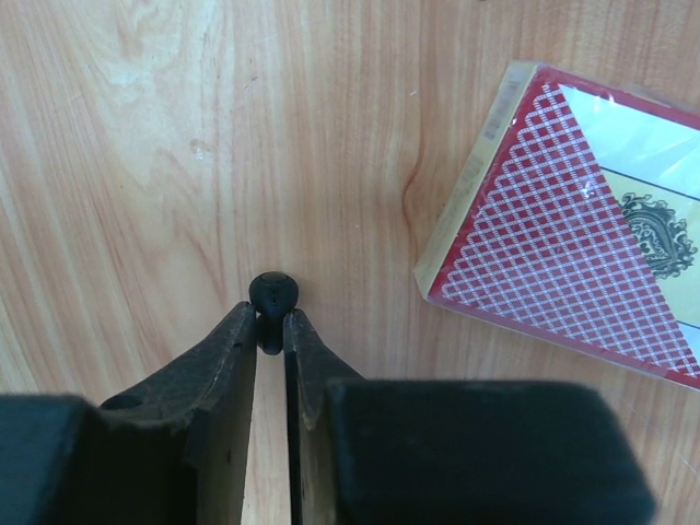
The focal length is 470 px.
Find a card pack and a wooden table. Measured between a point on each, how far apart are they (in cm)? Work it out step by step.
Card pack: pixel (594, 263), depth ≈ 12.1 cm
Wooden table: pixel (48, 165), depth ≈ 14.8 cm
Difference across the image ≈ 15.9 cm
Depth difference = 14.8 − 12.1 = 2.7 cm
Total distance = √(difference across the image² + depth difference²) = √(15.9² + 2.7²) = 16.1 cm
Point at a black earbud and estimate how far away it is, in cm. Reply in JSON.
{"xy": [273, 293], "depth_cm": 14.8}
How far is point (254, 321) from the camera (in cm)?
14.5
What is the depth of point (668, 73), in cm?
12.1
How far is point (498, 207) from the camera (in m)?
0.118
